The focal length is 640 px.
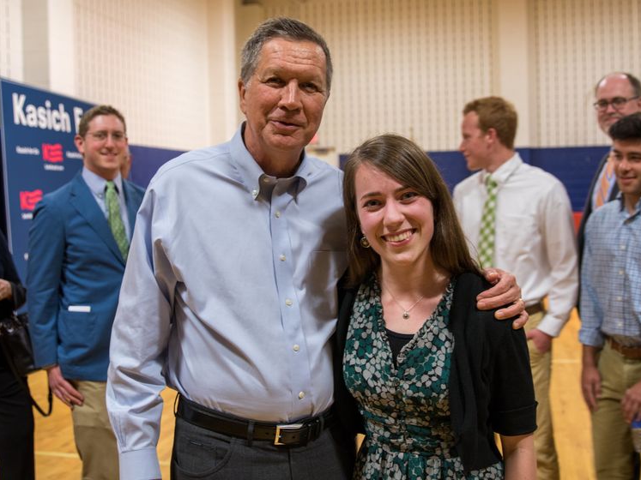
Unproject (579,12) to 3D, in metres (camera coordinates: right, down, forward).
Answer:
(4.72, -4.15, 11.68)

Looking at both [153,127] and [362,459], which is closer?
[362,459]

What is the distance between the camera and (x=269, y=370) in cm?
173

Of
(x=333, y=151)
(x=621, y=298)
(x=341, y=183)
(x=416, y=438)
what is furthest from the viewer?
(x=333, y=151)

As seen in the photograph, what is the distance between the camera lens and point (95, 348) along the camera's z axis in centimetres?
305

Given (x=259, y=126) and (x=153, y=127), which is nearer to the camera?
(x=259, y=126)

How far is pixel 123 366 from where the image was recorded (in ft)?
5.89

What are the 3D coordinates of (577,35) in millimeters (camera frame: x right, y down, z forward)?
(4687, -3739, 11703)

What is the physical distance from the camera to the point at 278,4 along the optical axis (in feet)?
41.9

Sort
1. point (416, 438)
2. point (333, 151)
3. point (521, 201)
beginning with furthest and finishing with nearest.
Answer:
point (333, 151), point (521, 201), point (416, 438)

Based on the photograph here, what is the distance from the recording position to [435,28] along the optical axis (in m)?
12.2

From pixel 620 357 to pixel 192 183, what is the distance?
2.10m

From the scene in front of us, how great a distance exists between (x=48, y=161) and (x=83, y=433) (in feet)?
13.6

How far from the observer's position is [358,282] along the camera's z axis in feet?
6.25

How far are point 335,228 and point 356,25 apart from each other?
11.3 meters

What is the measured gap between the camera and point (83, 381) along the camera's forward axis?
3096 millimetres

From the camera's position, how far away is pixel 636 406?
2.67 meters

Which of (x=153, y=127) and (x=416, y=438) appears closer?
(x=416, y=438)

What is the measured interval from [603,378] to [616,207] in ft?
2.58

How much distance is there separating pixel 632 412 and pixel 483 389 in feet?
4.68

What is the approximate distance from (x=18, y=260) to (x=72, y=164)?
52.5 inches

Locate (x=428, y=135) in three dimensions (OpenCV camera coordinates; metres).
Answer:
(2.07, -2.00, 12.24)

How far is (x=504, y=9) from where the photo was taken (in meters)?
11.7
